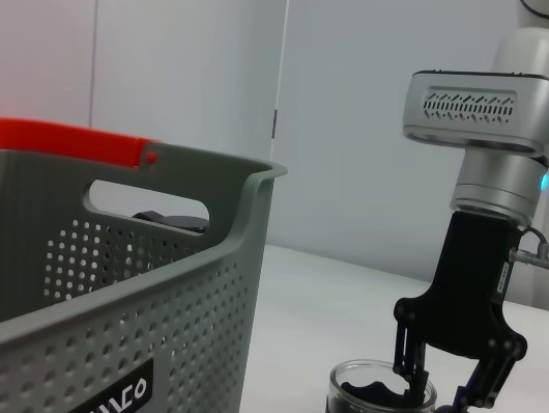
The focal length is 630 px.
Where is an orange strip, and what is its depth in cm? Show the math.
Position in the image: (48, 137)
Edges: (55, 154), (58, 123)
Apparent size = √((58 − 55)² + (154 − 123)²) = 31 px
Real size ≈ 2.5 cm
Distance = focal length × real size ÷ apparent size = 630 × 2.5 ÷ 31 = 50.8 cm
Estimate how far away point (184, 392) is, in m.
0.33
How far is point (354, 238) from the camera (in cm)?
93.3
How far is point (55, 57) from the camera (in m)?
0.54
